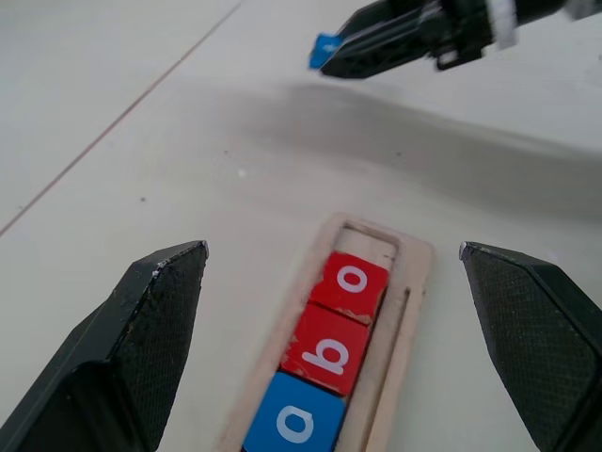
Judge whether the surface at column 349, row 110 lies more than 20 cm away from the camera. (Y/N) Y.
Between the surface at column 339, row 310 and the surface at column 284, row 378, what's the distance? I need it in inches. 1.5 in.
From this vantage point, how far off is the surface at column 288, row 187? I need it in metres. 0.214 m.
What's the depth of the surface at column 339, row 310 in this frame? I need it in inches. 6.6 in.
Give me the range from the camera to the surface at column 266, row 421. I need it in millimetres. 141 mm.
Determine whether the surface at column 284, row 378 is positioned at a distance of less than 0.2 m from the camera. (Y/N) Y.
